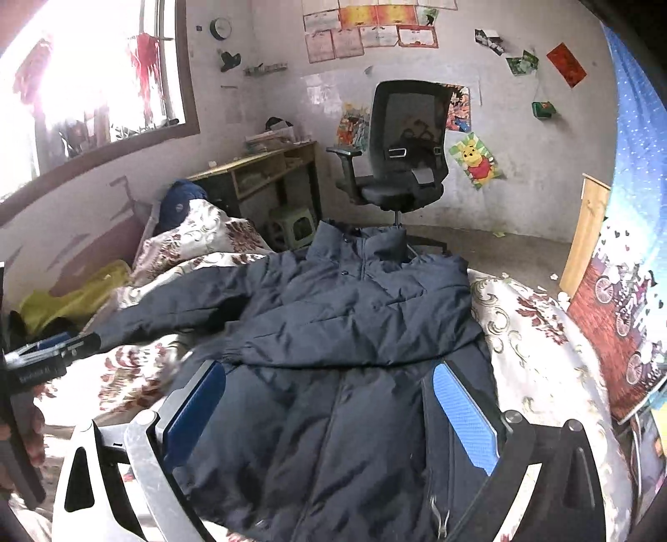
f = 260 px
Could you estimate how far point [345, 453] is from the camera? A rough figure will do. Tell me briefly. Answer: Point [345, 453] sits about 0.27 m away.
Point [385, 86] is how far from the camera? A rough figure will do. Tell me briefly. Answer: Depth: 0.69 m.
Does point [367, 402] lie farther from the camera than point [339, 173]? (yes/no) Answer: no
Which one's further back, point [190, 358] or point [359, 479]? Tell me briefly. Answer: Point [190, 358], I'd say.
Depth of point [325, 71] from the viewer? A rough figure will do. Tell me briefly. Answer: Around 1.34 m.
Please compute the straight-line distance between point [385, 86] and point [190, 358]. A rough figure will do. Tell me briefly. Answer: 1.01 m
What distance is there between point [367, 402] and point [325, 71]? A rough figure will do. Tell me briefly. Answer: Looks like 2.01 m.
